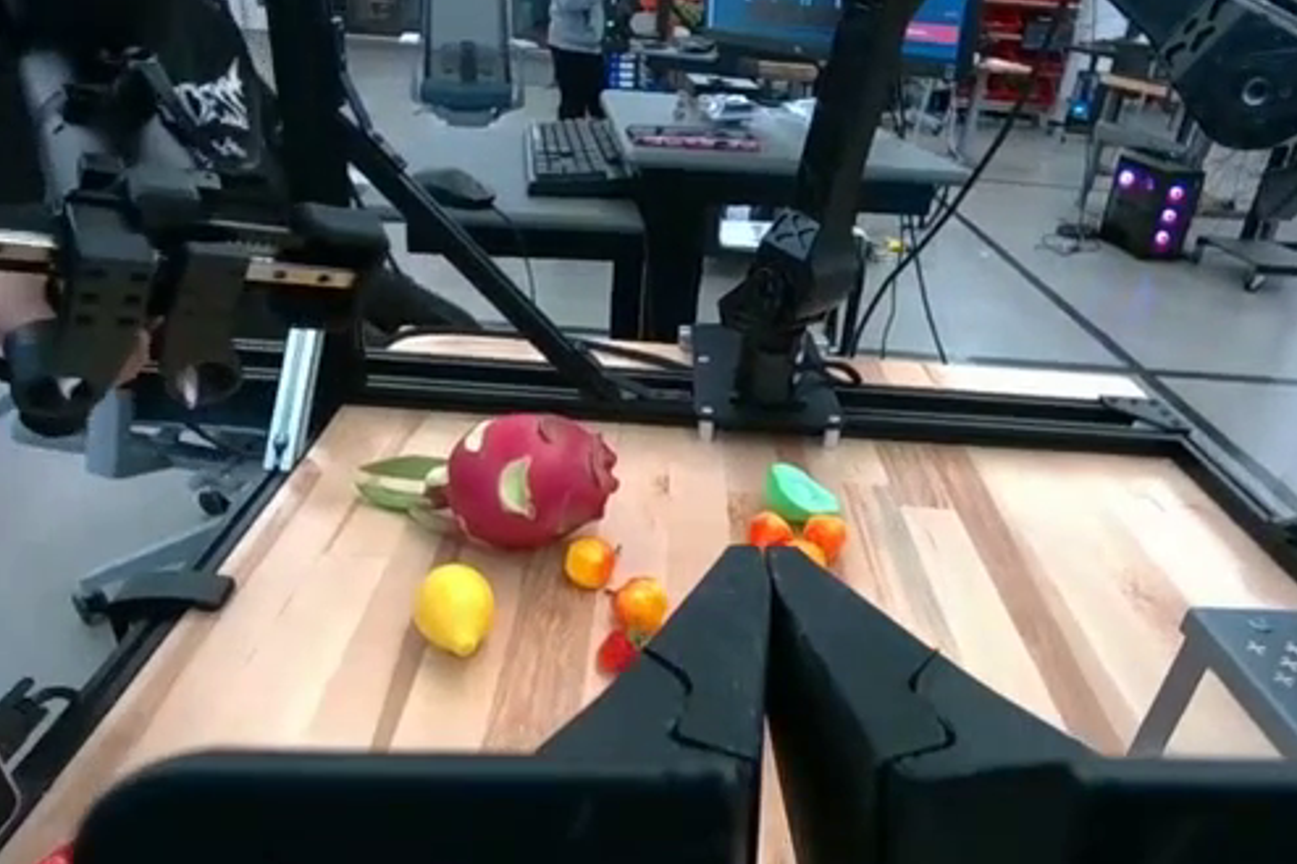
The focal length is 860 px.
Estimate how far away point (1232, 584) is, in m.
0.594
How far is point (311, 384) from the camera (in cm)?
66.1
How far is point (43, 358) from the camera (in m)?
0.275
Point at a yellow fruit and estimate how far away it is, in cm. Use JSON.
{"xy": [452, 600], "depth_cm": 46.2}
